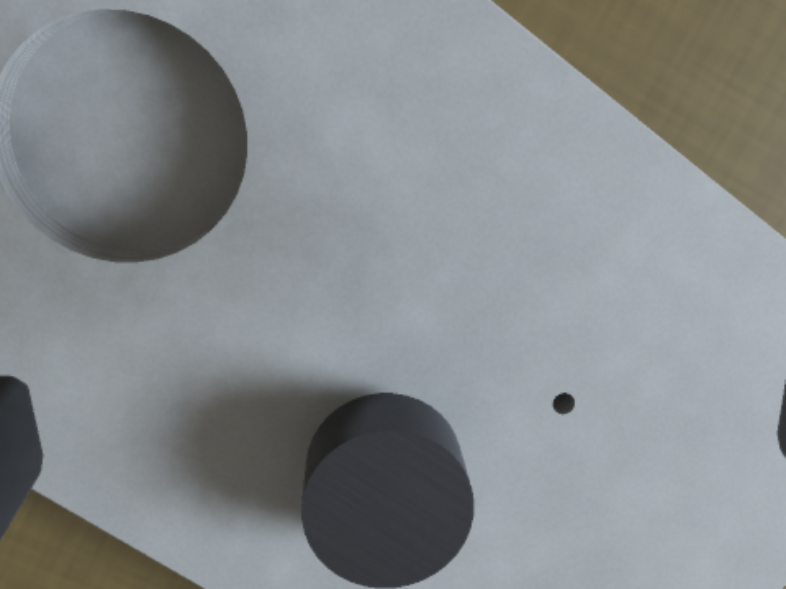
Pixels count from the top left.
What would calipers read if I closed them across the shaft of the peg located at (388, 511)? approximately 3.0 cm
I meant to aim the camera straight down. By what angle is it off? approximately 14°
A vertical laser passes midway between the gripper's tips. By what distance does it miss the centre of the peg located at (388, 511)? approximately 3.0 cm
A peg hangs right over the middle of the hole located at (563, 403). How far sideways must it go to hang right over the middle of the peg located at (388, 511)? approximately 3.7 cm
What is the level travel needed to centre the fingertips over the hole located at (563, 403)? approximately 3.7 cm
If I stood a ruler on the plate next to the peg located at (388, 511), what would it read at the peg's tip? approximately 1.9 cm
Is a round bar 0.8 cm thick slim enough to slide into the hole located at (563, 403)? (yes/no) no
